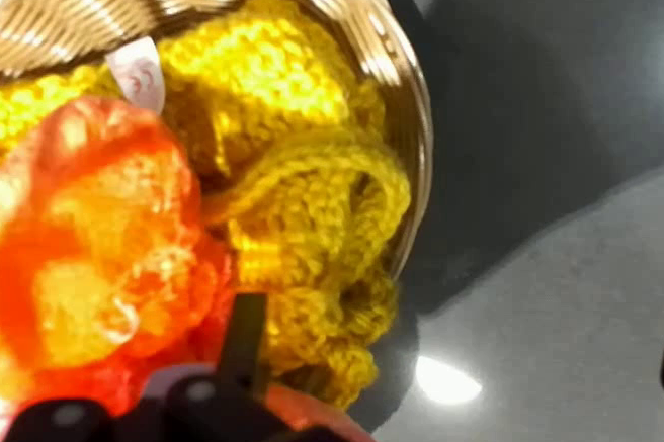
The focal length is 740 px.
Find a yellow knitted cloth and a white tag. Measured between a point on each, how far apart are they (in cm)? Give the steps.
Yellow knitted cloth: pixel (273, 112), depth: about 22.2 cm
White tag: pixel (134, 62), depth: about 22.8 cm
Offset in the image plane: about 4.6 cm
Depth offset = 22.8 - 22.2 = 0.6 cm
Total distance = sqrt(offset in the image plane^2 + depth offset^2) = sqrt(4.6^2 + 0.6^2) = 4.6 cm
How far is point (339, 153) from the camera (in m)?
0.21
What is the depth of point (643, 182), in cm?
30.0
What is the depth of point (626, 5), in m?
0.28
